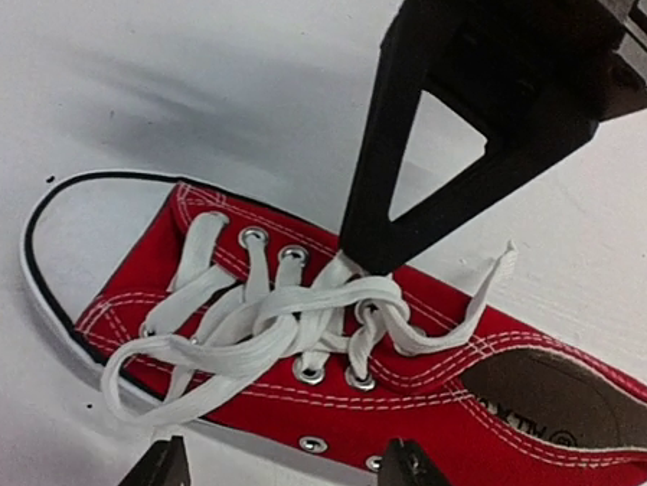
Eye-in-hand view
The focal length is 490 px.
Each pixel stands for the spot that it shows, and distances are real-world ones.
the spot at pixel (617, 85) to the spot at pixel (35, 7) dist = 37 centimeters
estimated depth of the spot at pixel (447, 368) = 14 centimeters
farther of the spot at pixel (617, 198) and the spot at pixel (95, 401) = The spot at pixel (617, 198)
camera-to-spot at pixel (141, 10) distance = 30 centimeters
